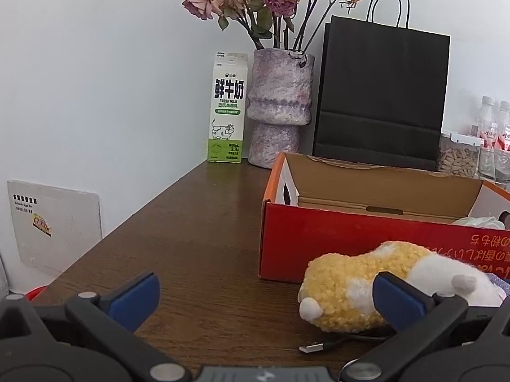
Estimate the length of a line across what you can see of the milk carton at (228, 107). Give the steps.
True span ≈ 7.1 cm
Edges: (210, 106), (245, 108)
Span in the image = √((245 - 210)² + (108 - 106)²) = 35 px
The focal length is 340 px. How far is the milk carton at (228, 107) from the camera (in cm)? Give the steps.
Depth = focal length · true span / span in the image = 340 · 7.1 / 35 = 69.0 cm
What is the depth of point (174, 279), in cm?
27.7
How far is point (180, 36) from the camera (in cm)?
73.2
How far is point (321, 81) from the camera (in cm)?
65.5
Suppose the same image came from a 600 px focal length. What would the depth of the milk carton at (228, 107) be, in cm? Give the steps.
Depth = focal length · true span / span in the image = 600 · 7.1 / 35 = 121.7 cm
